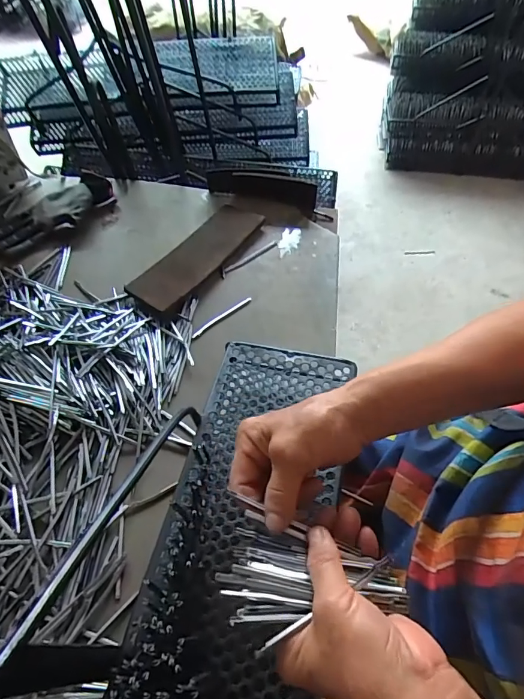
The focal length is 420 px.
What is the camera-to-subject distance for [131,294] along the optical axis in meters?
0.600

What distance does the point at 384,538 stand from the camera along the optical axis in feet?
1.442

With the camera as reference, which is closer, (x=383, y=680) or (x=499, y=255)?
(x=383, y=680)

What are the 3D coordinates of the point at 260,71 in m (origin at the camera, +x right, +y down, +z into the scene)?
(-0.003, -0.601, 0.914)

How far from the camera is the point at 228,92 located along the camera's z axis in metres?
0.896

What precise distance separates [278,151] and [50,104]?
0.511 metres

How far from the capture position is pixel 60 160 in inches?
40.55

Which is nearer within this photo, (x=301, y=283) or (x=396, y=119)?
(x=301, y=283)

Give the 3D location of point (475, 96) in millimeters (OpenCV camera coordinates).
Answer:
(764, -907, 1517)

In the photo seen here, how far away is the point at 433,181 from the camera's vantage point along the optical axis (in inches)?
65.76

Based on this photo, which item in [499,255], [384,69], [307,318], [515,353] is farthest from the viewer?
[384,69]

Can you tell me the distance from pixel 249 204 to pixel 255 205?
0.64 inches

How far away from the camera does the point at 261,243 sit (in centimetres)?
68.0

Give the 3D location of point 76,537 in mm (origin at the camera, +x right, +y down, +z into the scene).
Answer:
(-190, 192, 433)

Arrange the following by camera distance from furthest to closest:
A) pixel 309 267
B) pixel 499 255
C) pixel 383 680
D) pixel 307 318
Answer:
pixel 499 255
pixel 309 267
pixel 307 318
pixel 383 680

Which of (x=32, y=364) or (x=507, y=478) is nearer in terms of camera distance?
(x=507, y=478)

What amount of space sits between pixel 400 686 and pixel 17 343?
52.8 centimetres

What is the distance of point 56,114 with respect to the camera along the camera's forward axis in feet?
3.040

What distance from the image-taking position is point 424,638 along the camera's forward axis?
25.0 cm

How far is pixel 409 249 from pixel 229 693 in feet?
4.541

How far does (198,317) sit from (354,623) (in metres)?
0.433

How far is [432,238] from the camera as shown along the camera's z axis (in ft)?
4.797

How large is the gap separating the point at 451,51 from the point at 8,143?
1.643m
